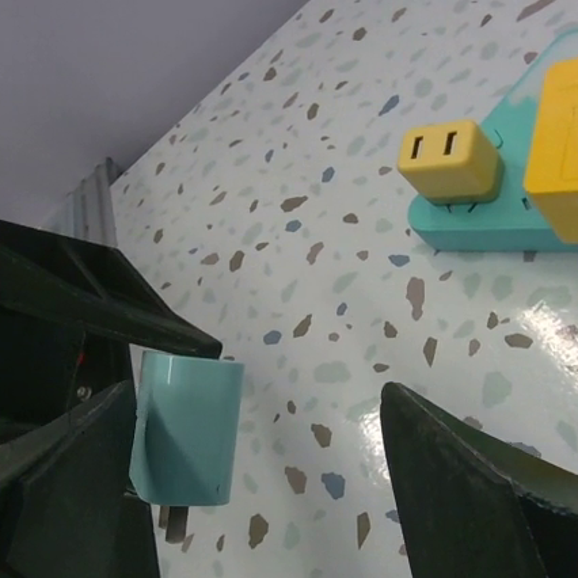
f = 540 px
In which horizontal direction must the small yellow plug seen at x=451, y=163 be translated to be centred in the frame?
left

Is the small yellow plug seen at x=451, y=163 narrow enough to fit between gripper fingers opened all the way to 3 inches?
Yes.

